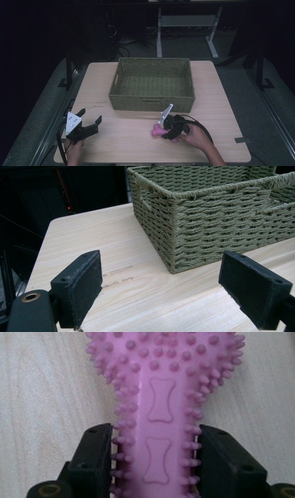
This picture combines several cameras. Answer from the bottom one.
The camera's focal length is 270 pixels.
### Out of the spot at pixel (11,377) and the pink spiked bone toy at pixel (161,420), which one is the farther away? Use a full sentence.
Depth comparison of the spot at pixel (11,377) and the pink spiked bone toy at pixel (161,420): the farther is the spot at pixel (11,377).

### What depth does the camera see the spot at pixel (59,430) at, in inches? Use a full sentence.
The z-distance from the camera to the spot at pixel (59,430) is 4.7 inches.

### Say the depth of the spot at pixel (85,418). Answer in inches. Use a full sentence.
The spot at pixel (85,418) sits 4.8 inches from the camera.

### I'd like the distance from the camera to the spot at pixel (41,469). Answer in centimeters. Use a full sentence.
Measured from the camera, the spot at pixel (41,469) is 11.8 centimeters away.

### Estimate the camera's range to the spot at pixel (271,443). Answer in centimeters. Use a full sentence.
The spot at pixel (271,443) has a depth from the camera of 12.1 centimeters.

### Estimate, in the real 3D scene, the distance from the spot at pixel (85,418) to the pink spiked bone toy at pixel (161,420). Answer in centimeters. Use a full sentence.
The distance of the spot at pixel (85,418) from the pink spiked bone toy at pixel (161,420) is about 5.3 centimeters.

